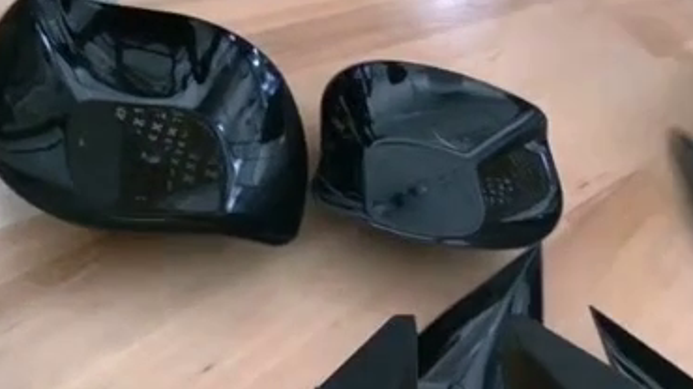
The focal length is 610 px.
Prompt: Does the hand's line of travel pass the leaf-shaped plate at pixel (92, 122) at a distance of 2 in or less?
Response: No.

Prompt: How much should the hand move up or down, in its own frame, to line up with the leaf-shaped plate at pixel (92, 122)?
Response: Move the gripper 0.029 m up.

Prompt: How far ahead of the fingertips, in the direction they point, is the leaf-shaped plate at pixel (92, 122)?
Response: Looks like 0.076 m.

